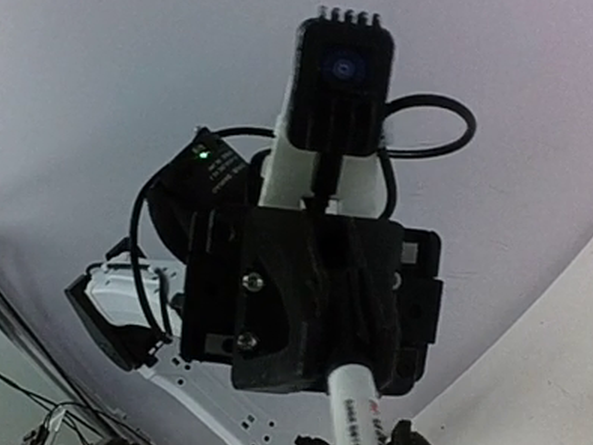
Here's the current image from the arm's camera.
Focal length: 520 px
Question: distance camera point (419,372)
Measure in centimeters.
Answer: Approximately 20.2 centimeters

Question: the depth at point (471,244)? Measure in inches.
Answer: Approximately 29.5 inches

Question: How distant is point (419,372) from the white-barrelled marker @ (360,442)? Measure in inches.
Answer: Approximately 4.8 inches

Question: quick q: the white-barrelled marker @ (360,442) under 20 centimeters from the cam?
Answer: Yes

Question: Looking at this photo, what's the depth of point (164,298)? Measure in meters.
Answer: Approximately 0.391 meters

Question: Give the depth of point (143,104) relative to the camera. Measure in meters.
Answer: Approximately 0.731 meters

